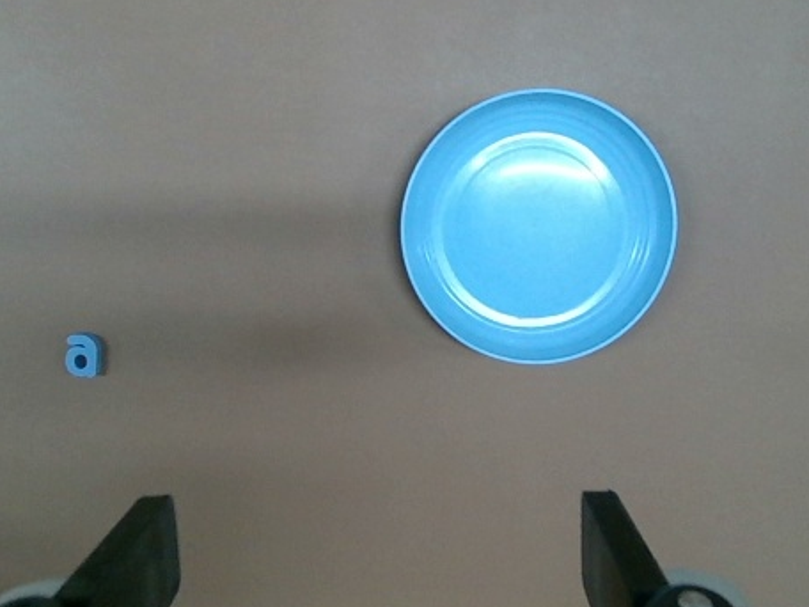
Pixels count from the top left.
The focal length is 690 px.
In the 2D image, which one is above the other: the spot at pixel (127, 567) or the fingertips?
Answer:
the fingertips
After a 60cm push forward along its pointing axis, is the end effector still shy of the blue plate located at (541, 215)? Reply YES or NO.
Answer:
NO
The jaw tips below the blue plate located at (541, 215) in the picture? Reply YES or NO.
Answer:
YES
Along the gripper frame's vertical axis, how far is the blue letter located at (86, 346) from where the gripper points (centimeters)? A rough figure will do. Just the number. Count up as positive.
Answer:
-5
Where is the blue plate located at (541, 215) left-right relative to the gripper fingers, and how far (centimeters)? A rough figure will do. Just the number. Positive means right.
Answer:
+10
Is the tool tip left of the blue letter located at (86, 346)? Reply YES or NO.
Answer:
NO
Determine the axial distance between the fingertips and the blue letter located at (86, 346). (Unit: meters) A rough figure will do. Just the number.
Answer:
0.35
